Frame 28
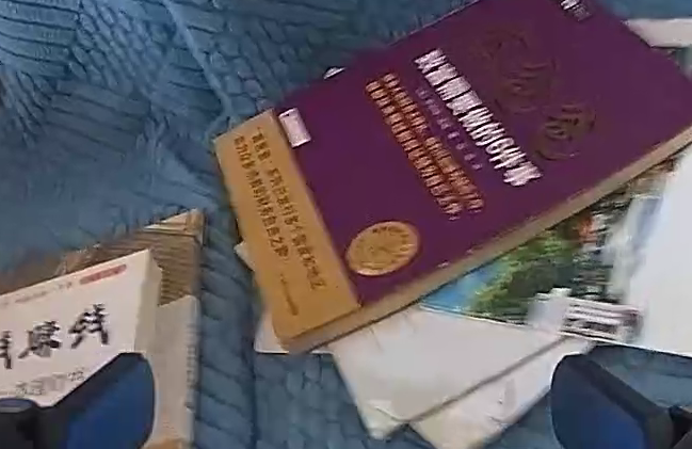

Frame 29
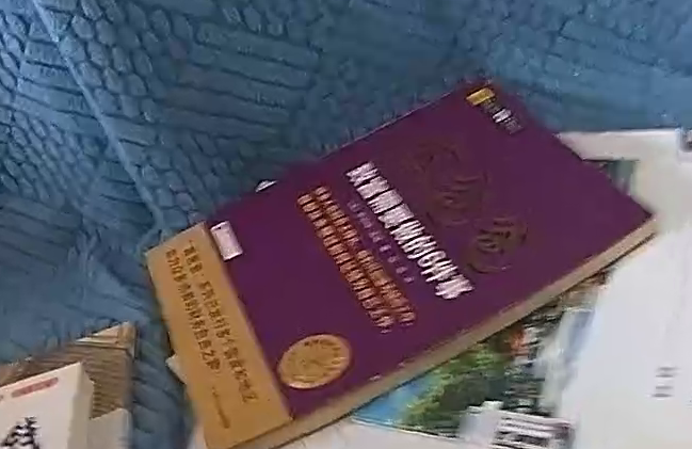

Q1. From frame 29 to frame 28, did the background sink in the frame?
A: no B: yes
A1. A

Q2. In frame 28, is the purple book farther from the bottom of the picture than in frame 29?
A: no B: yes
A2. B

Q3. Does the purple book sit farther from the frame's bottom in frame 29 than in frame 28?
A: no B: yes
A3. A

